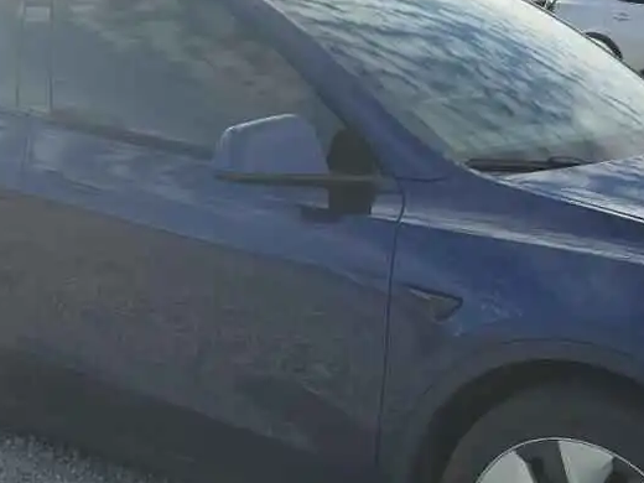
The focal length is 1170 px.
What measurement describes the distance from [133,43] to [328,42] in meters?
0.59

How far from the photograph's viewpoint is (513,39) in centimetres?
350

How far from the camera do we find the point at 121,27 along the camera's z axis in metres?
3.27

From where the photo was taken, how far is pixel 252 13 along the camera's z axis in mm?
3052

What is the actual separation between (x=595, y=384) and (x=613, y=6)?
1275 centimetres

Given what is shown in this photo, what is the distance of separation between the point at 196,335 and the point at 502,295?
0.86 metres

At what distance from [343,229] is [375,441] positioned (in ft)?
1.62

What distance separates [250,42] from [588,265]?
1.10 m

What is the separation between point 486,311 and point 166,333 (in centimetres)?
92

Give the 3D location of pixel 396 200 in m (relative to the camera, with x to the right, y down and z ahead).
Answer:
(0.17, -0.09, 2.68)

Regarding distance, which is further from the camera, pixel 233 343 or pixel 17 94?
pixel 17 94

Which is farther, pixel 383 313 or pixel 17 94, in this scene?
pixel 17 94

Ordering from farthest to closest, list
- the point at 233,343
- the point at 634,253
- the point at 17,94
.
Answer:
1. the point at 17,94
2. the point at 233,343
3. the point at 634,253

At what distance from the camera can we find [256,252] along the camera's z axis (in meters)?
2.83

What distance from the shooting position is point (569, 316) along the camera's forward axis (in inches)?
93.4

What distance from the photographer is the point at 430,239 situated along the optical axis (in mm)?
2605

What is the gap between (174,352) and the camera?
302cm

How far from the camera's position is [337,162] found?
273 centimetres

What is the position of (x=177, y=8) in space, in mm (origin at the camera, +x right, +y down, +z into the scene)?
(-382, -623, 3185)

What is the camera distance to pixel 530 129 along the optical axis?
9.92 ft

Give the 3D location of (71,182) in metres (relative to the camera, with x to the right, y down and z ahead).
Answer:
(-0.67, -0.16, 3.20)

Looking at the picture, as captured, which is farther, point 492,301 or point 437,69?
point 437,69

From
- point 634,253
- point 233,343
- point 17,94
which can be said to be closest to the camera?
point 634,253
